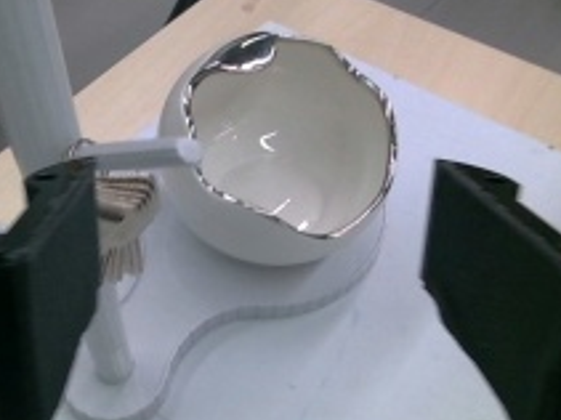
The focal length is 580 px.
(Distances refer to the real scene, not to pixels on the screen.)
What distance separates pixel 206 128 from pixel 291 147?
0.070 metres

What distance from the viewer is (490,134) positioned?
0.458m

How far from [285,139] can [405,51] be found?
0.742ft

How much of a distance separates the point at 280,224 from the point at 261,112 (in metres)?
0.096

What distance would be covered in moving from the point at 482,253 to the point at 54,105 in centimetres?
10.8

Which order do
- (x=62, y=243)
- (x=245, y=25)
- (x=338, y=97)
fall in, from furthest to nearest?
1. (x=245, y=25)
2. (x=338, y=97)
3. (x=62, y=243)

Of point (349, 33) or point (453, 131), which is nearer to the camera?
point (453, 131)

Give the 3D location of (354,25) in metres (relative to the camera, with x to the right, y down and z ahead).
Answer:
(0.070, -0.177, 0.554)

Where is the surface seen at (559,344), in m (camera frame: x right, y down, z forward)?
(0.034, 0.016, 0.076)

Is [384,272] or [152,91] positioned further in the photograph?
[152,91]

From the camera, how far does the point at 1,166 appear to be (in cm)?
40.7

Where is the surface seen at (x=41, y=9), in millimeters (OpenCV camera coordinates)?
(-55, -46, 124)

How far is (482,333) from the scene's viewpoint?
0.093 meters

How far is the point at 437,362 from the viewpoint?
34.3 cm

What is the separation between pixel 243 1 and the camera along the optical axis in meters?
0.560

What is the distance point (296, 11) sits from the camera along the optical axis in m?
0.558

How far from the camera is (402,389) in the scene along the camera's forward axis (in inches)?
13.04

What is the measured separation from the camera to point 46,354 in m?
0.075

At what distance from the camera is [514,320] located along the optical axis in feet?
0.279

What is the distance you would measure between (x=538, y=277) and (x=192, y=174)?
0.716 ft

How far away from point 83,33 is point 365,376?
1.385m

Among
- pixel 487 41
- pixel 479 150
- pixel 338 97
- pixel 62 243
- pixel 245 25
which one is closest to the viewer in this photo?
pixel 62 243

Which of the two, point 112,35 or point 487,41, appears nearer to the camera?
point 112,35
